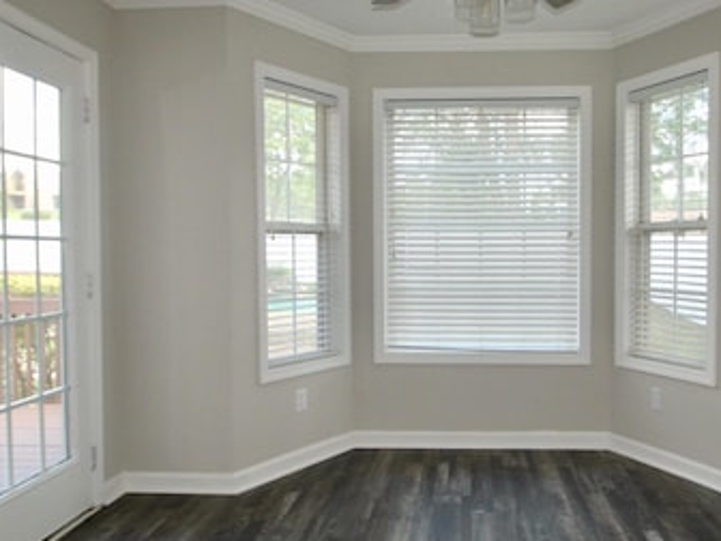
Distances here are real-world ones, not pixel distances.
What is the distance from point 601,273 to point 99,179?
2.86 m

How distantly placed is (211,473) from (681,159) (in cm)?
306

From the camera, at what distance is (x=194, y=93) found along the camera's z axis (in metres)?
3.52

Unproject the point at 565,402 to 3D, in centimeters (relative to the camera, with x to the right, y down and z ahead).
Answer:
(130, 83, 403)

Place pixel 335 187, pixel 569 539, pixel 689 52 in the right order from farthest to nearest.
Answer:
pixel 335 187, pixel 689 52, pixel 569 539

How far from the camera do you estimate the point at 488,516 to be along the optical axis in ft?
9.97

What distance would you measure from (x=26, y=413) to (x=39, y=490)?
13.7 inches

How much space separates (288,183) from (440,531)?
6.77 feet

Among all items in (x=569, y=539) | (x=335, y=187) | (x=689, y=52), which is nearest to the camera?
(x=569, y=539)

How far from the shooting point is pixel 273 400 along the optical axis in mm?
3728

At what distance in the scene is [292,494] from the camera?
344cm

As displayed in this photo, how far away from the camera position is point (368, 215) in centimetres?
418

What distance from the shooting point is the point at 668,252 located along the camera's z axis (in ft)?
11.9

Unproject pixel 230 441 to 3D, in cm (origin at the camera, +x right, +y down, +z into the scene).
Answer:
(-67, 90, 351)

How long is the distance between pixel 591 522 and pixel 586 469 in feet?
2.45

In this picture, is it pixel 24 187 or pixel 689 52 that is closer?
pixel 24 187

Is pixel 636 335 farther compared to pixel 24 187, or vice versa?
pixel 636 335

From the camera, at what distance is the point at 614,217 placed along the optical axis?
3.92 meters

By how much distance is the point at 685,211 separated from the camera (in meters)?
3.51

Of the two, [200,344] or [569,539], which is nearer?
[569,539]

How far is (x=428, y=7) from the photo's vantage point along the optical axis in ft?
11.7

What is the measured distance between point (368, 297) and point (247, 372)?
0.96 metres

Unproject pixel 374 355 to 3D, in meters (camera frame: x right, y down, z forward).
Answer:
(0.10, 0.54, 4.20)
